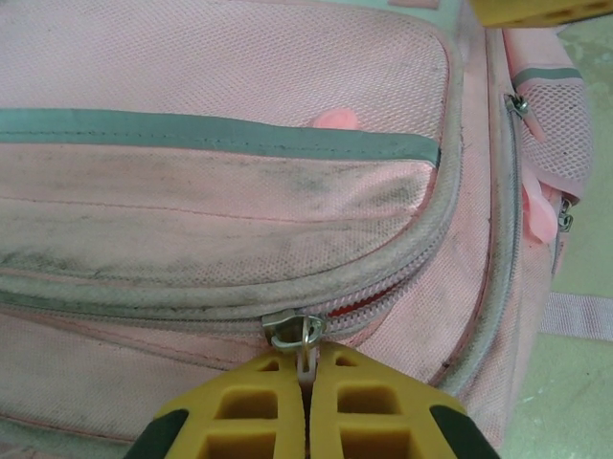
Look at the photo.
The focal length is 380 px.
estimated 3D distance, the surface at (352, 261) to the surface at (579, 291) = 195 millimeters
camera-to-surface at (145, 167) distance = 126 millimeters
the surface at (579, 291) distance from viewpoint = 222 millimeters
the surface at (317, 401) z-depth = 66 millimeters
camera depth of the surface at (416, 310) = 126 millimeters
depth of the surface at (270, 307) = 101 millimeters
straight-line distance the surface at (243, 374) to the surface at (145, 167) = 81 millimeters
